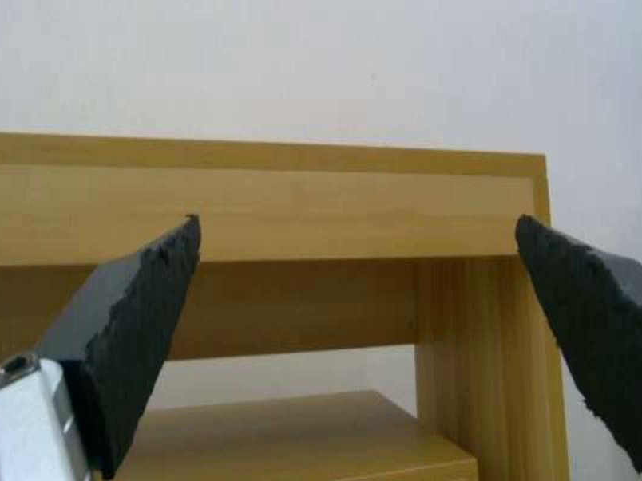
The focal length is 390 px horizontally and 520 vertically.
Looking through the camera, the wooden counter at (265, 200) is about 0.412 m away.
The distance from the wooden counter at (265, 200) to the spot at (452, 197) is 0.224 m.
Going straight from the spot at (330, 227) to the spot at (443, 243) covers 0.139 m.
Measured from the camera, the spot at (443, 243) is 0.459 m away.
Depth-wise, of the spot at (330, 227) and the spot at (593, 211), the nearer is the spot at (330, 227).
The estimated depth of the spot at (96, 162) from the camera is 0.378 m.
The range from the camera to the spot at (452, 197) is 0.467 m.
